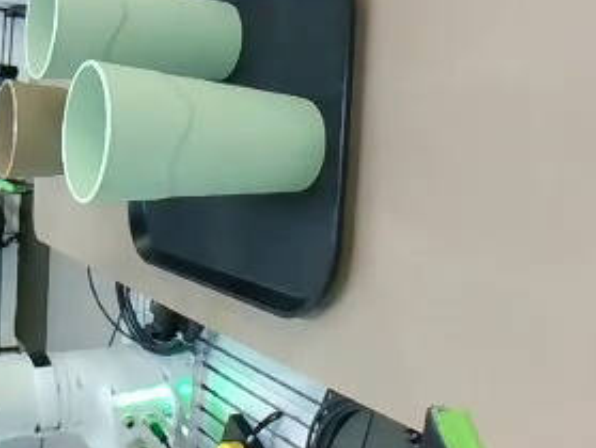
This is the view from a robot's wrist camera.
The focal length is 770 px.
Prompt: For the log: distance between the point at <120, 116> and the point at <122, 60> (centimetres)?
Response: 15.9 cm or so.

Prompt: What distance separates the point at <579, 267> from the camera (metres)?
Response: That's 0.355 m.

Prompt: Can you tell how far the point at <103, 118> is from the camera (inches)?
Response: Maybe 19.0 in.

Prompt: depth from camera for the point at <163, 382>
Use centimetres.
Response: Around 98.9 cm.

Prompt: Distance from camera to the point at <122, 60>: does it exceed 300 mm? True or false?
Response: True.

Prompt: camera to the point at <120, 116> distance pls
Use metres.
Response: Roughly 0.420 m from the viewpoint.

